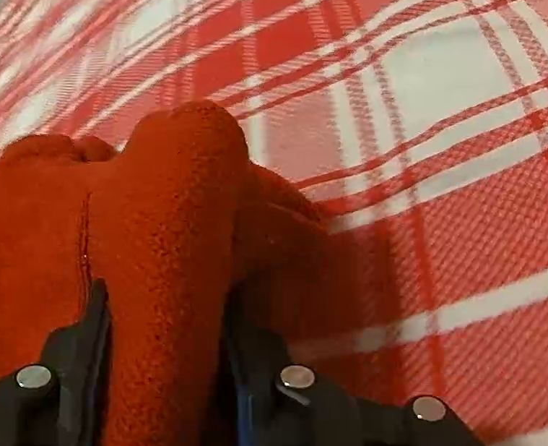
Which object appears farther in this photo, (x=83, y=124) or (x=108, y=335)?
(x=83, y=124)

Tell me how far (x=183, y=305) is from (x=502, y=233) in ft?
0.296

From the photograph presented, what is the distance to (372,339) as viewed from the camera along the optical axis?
0.125 metres

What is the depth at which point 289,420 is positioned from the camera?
76 mm

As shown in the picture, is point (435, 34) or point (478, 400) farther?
point (435, 34)

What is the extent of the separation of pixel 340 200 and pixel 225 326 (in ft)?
0.228

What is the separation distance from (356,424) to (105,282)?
0.205 ft

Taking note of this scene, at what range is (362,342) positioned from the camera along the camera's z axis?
0.413 feet

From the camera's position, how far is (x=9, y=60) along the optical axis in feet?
1.768

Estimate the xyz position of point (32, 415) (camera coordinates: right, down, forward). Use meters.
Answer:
(-0.040, 0.035, 0.064)

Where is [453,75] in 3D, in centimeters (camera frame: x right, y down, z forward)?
(6.7, -4.9, 14.4)

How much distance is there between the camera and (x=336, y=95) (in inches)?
6.71

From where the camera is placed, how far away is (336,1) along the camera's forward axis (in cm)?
19.4

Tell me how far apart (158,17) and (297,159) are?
196 millimetres

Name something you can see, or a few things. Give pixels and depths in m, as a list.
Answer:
- sweater (156, 229): 0.096 m

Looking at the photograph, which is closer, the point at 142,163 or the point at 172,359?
the point at 172,359

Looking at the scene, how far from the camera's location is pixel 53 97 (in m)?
0.339

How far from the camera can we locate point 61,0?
0.521 m
